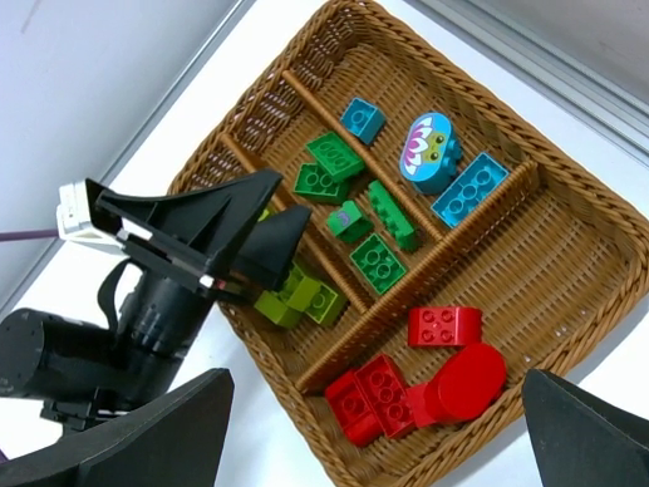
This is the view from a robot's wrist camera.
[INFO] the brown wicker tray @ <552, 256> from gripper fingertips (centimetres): 29.0
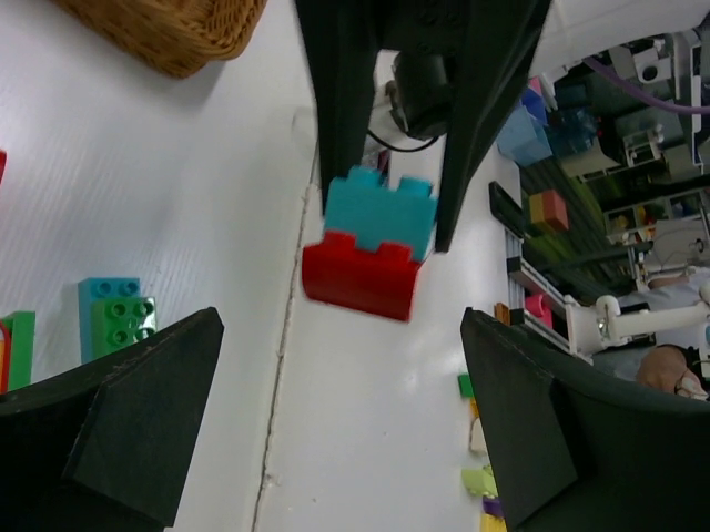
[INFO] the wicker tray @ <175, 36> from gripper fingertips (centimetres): 27.5
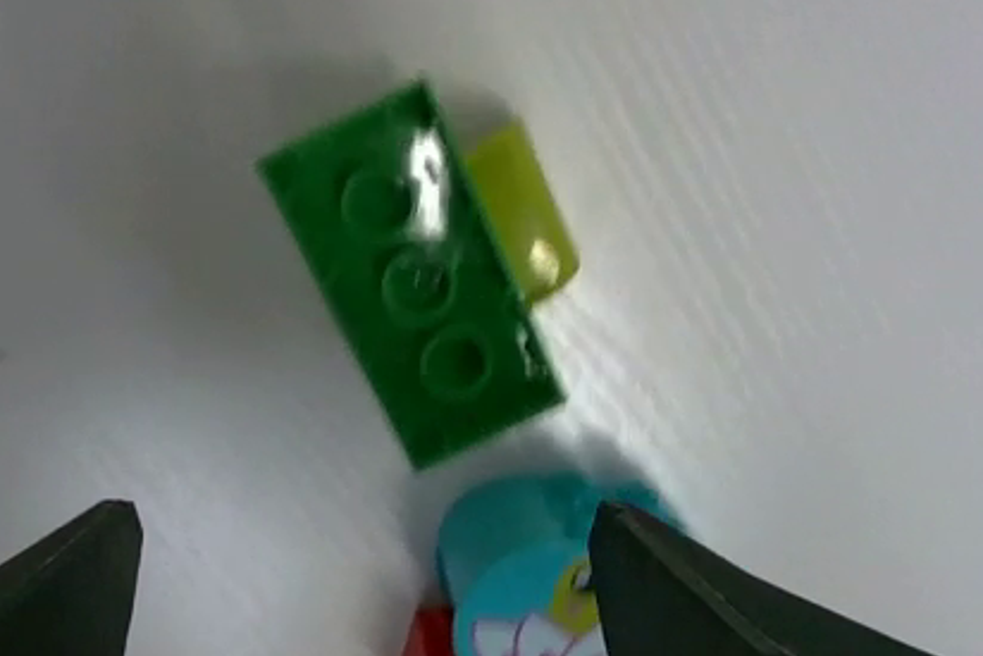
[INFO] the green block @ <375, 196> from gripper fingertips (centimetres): 5.5
